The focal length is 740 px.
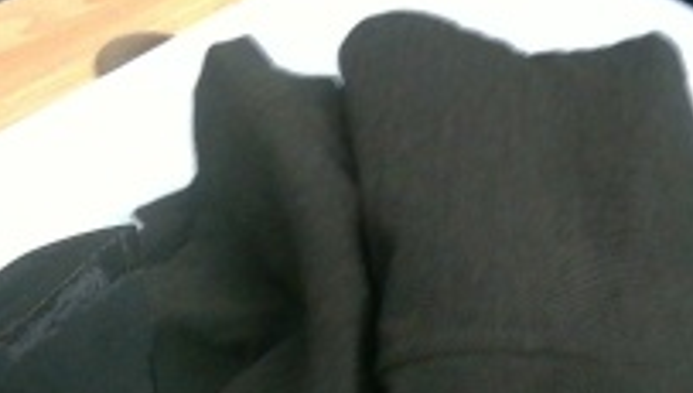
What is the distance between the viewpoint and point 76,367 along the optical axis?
0.256 feet

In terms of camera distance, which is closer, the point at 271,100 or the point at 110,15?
the point at 271,100

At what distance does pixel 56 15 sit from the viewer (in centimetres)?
41.4

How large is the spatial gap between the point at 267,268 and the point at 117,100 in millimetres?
182

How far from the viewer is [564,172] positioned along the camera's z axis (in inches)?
7.91

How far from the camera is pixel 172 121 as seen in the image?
13.68 inches

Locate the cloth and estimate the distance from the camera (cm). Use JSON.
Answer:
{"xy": [544, 333], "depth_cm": 15.7}

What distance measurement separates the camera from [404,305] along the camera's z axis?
16.1cm

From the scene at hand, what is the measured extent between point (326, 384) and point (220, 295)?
62 mm

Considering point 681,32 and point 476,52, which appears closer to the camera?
point 476,52

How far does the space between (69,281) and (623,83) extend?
18.6 cm

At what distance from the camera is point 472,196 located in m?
0.180

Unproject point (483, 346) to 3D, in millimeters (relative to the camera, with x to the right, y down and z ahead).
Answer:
(29, 32, 154)

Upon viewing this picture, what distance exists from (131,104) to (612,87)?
222 millimetres

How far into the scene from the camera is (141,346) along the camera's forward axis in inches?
3.58

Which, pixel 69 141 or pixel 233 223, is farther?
pixel 69 141

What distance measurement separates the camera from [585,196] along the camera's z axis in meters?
0.197

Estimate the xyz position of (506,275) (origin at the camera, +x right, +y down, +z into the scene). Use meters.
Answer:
(0.037, 0.018, 0.165)
